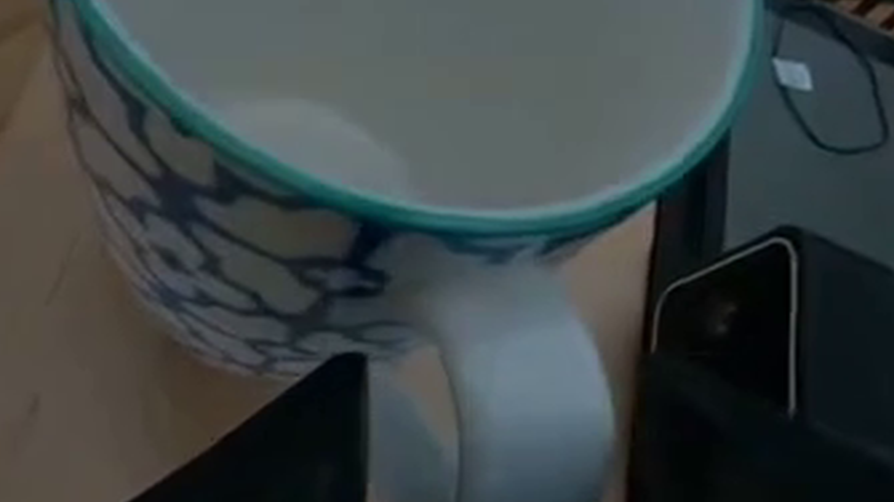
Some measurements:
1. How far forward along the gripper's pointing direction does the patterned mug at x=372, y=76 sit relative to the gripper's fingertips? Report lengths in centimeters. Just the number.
5.9
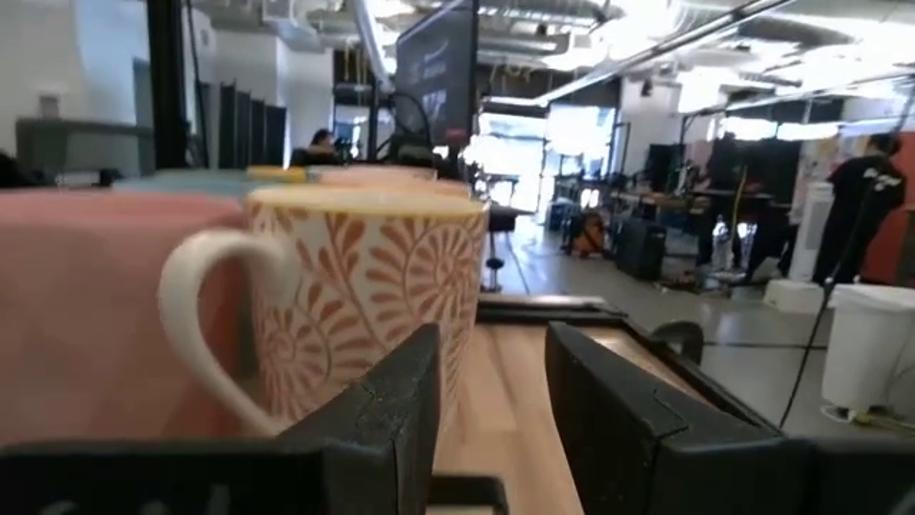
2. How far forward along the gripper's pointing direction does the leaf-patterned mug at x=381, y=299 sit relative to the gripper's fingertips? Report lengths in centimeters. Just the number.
2.6
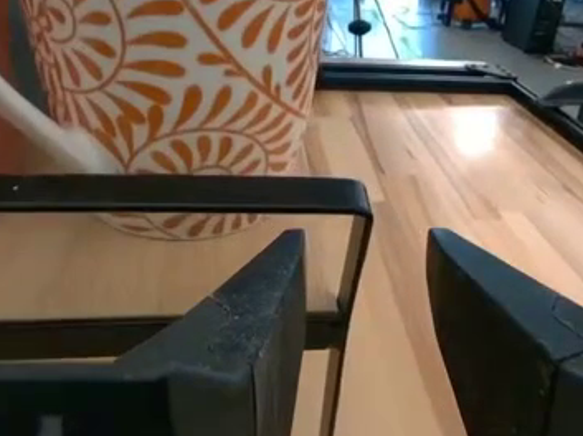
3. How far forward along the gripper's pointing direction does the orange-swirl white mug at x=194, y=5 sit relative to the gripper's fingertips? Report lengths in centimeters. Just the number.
2.3
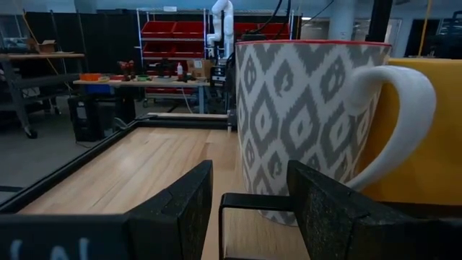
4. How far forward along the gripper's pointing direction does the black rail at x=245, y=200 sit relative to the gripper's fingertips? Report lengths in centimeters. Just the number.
0.8
